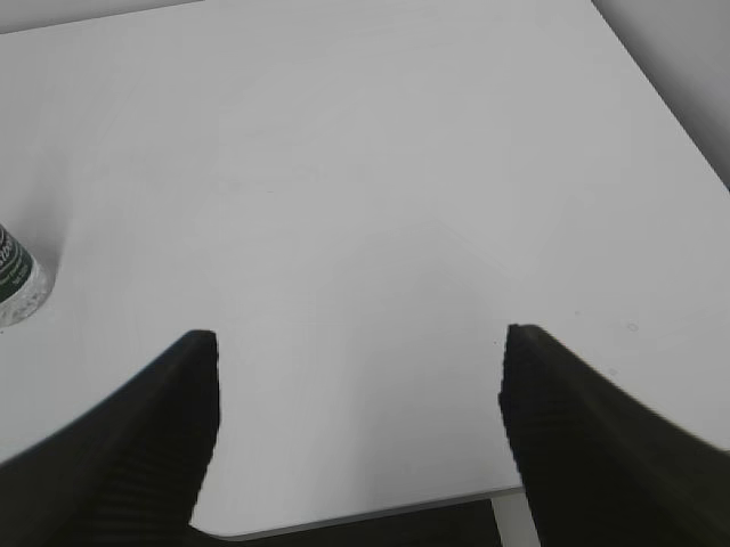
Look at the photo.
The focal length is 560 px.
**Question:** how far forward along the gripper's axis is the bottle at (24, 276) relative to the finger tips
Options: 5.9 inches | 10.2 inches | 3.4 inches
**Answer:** 10.2 inches

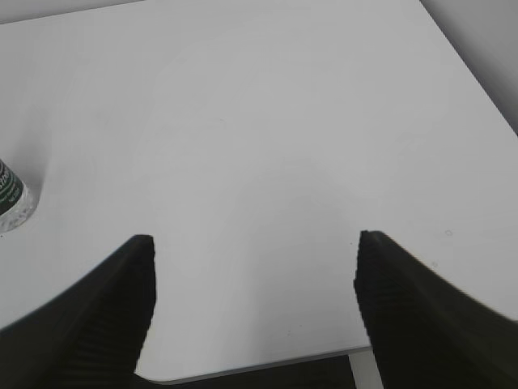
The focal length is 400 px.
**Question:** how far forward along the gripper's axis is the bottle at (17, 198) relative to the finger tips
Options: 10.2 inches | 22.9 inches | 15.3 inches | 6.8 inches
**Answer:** 10.2 inches

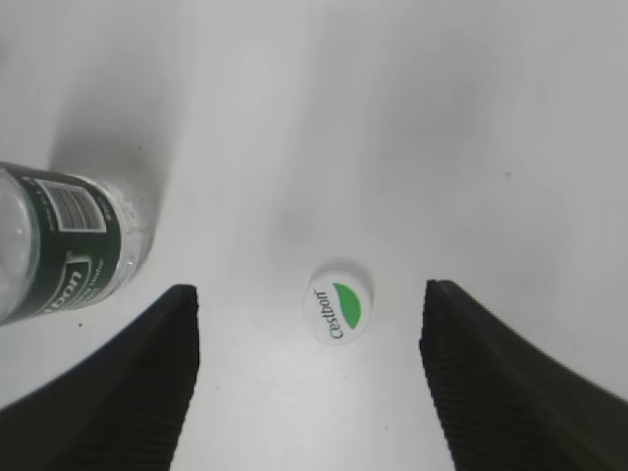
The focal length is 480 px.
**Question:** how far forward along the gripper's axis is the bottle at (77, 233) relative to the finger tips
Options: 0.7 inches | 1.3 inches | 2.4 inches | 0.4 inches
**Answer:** 2.4 inches

